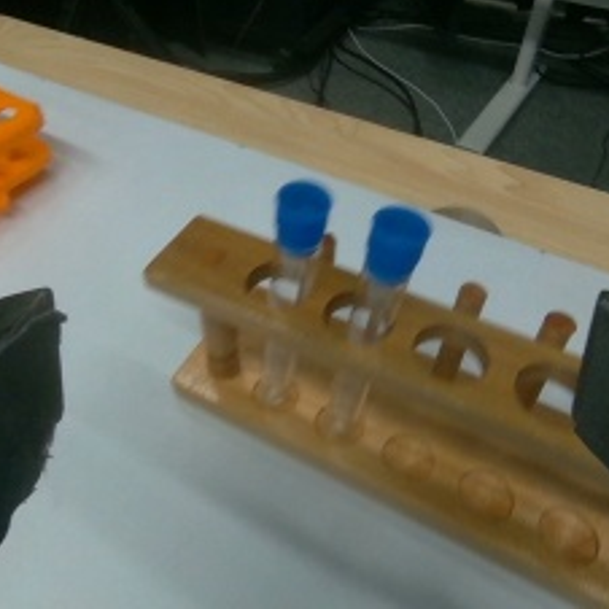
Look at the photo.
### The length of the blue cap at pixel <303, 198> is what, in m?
0.02 m

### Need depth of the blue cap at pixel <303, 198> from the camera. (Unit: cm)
17 cm

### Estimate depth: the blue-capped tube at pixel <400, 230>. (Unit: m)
0.16 m

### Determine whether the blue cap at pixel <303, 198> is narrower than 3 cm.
yes

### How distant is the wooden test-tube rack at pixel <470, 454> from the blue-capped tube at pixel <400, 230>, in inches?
5 in

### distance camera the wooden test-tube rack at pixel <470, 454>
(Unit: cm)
23 cm

